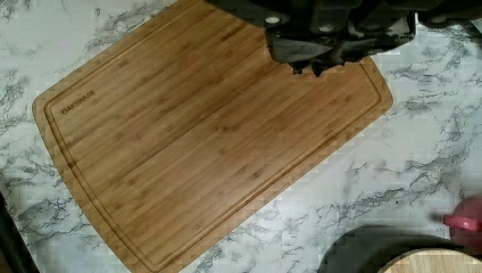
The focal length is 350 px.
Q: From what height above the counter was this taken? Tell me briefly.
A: The camera is at 46 cm.
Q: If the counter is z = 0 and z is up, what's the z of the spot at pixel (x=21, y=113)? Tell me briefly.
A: It's 0 cm up.
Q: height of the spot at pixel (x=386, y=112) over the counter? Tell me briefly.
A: It's 0 cm up.
